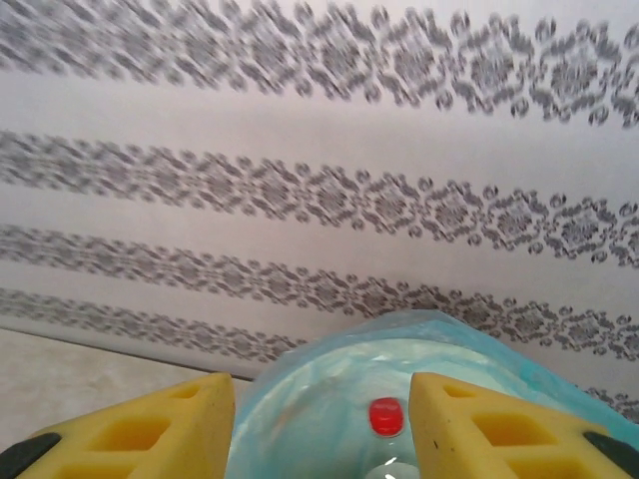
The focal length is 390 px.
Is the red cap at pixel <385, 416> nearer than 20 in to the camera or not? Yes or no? yes
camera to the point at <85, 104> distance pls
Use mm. approx. 385 mm
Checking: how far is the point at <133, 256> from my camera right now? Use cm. approx. 50.7 cm
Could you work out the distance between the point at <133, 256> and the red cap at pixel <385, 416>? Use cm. approx. 37.0 cm
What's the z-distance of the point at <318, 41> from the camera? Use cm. approx. 31.3 cm
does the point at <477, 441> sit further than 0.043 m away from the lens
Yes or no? yes
